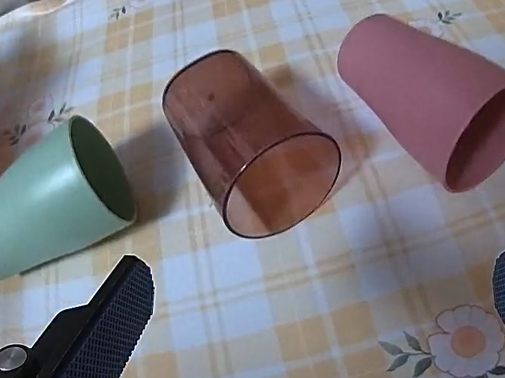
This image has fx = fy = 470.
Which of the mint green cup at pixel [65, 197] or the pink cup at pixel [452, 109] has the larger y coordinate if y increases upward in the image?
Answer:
the pink cup
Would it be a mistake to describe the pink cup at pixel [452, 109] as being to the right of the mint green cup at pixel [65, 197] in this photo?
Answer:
no
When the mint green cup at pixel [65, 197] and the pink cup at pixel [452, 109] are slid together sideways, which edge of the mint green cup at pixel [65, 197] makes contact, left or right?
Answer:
right
